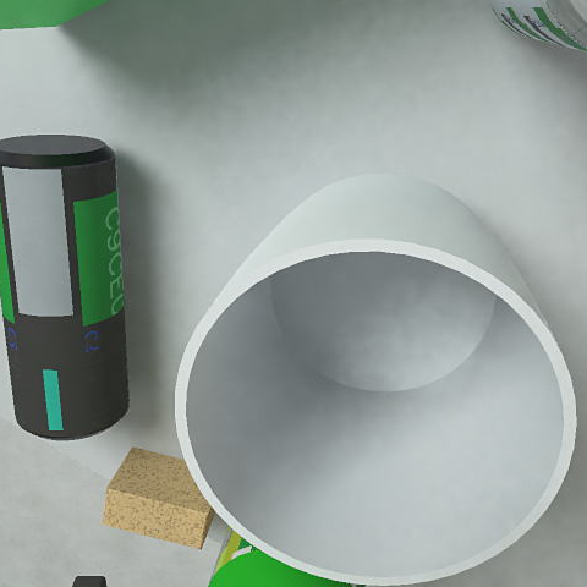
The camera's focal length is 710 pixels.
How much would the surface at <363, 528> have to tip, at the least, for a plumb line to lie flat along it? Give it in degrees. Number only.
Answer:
2
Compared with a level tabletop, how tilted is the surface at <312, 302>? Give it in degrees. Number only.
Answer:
0
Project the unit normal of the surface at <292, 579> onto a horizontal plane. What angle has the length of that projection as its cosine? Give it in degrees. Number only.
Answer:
0
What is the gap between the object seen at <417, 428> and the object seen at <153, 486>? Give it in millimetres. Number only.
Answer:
75
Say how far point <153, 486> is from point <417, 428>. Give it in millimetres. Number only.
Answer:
140
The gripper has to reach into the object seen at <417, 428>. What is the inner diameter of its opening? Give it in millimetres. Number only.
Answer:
120
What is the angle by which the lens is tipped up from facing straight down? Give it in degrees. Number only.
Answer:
23
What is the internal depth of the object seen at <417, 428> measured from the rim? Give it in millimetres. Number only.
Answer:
118
